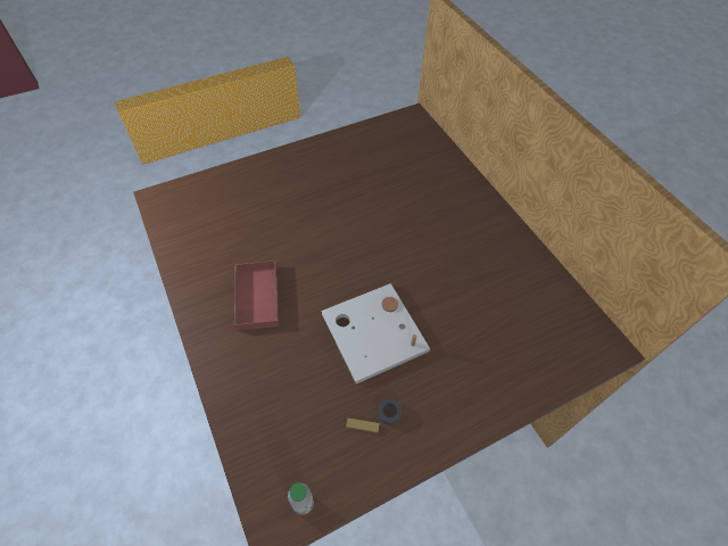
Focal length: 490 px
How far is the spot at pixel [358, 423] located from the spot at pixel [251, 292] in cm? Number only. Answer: 44
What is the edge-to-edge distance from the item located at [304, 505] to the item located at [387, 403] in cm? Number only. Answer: 21
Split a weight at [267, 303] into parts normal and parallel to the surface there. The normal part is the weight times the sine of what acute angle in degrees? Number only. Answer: 90
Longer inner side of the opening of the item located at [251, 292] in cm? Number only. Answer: 18
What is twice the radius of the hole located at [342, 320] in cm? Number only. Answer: 4
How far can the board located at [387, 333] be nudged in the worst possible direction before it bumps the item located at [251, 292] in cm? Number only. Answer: 11
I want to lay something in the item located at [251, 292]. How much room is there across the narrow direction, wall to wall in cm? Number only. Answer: 10
